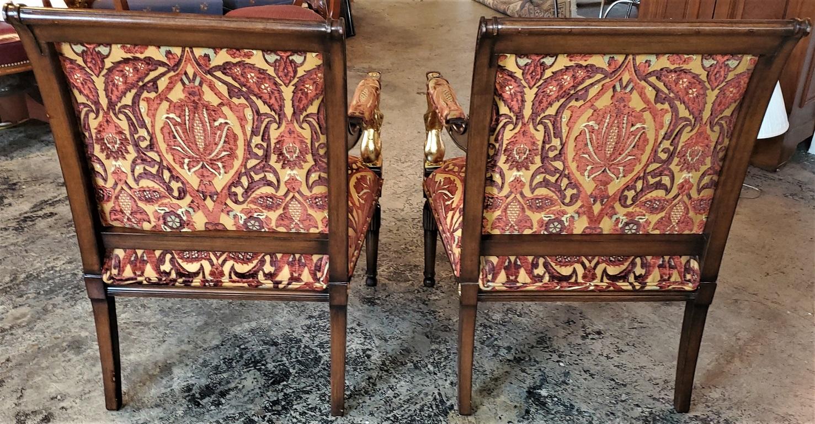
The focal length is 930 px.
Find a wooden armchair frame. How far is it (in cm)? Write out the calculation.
Pixel: (261, 242)
Endpoints: (78, 10), (342, 412)
Apparent size = √((342 − 78)² + (412 − 10)²) = 481 px
Real size ≈ 97.2 cm
Depth = focal length × real size ÷ apparent size = 930 × 97.2 ÷ 481 = 187.9 cm
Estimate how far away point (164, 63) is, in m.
1.815
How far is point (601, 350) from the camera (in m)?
2.482
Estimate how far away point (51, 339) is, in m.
2.492
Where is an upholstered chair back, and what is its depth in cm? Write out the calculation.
Pixel: (203, 135)
Endpoints: (73, 104), (325, 165)
Apparent size = √((325 − 73)² + (165 − 104)²) = 259 px
Real size ≈ 52.6 cm
Depth = focal length × real size ÷ apparent size = 930 × 52.6 ÷ 259 = 188.9 cm
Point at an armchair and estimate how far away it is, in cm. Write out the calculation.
Pixel: (209, 162)
Endpoints: (4, 8), (372, 273)
Apparent size = √((372 − 4)² + (273 − 8)²) = 453 px
Real size ≈ 93.5 cm
Depth = focal length × real size ÷ apparent size = 930 × 93.5 ÷ 453 = 192.0 cm
